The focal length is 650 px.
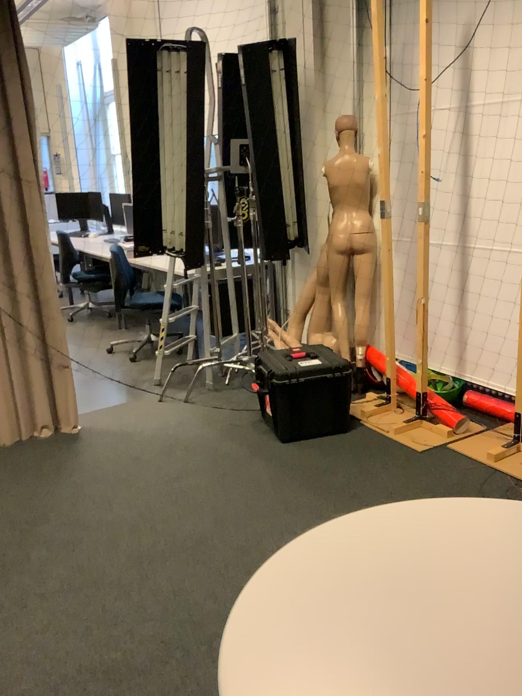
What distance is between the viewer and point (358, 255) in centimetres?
416

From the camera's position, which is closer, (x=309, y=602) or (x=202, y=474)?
(x=309, y=602)

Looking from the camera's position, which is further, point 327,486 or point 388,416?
point 388,416

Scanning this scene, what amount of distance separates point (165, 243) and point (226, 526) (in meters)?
2.06

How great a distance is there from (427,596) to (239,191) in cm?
384

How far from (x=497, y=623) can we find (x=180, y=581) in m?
1.57

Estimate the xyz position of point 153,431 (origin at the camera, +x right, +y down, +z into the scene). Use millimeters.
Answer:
(-648, 507, 3915)

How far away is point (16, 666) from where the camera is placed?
208 centimetres

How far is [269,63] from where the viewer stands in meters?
3.97

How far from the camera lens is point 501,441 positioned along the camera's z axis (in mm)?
3475

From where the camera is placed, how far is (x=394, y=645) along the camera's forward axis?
3.54ft

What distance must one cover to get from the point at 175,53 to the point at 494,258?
2.20 m

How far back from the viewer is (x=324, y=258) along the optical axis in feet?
14.3

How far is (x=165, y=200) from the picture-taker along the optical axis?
412 centimetres

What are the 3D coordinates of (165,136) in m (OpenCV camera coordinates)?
(-0.58, -1.30, 3.99)

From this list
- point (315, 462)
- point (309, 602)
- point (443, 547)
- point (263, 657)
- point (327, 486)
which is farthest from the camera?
point (315, 462)

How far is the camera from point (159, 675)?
6.59ft

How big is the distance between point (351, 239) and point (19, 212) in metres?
2.00

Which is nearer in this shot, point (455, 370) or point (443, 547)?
point (443, 547)

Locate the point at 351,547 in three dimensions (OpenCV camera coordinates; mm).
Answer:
(190, 418, 1359)

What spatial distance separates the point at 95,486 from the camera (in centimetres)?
326

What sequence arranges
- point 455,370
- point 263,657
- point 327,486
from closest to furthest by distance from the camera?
1. point 263,657
2. point 327,486
3. point 455,370

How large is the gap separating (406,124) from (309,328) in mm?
1569
